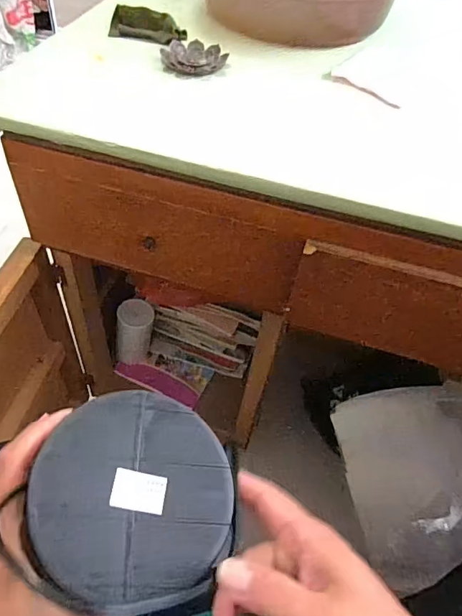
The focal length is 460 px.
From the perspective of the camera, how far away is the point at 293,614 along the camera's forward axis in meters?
0.222

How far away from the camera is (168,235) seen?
48.6 centimetres

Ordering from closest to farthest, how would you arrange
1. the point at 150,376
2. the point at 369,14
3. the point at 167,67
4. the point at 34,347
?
the point at 167,67
the point at 369,14
the point at 34,347
the point at 150,376

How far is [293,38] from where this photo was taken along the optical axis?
22.73 inches

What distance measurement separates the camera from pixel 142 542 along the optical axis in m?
0.248

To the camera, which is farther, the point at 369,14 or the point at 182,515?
the point at 369,14

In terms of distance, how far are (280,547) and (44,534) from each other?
13.3 centimetres

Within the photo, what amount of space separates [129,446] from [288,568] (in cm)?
11.4

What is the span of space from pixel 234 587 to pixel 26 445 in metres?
0.140

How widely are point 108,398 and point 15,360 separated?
42.8 centimetres

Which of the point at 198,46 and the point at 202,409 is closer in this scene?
the point at 198,46

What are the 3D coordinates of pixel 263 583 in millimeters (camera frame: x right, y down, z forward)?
(16, 137, 227)

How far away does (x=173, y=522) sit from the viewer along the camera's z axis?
0.848ft

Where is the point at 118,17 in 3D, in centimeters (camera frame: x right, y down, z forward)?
(-13.6, -34.8, 54.4)

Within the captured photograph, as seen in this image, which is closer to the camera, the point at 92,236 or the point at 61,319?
the point at 92,236

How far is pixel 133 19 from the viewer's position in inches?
21.33

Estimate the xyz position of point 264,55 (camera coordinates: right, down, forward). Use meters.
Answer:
(0.038, -0.297, 0.545)

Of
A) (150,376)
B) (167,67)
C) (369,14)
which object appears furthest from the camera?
(150,376)

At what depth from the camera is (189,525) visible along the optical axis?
26.1 cm

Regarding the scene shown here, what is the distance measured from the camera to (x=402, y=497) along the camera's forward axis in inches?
26.86

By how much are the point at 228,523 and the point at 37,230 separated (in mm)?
417

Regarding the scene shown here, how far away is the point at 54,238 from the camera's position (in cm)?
53.5

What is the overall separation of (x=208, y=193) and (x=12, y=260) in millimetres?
290
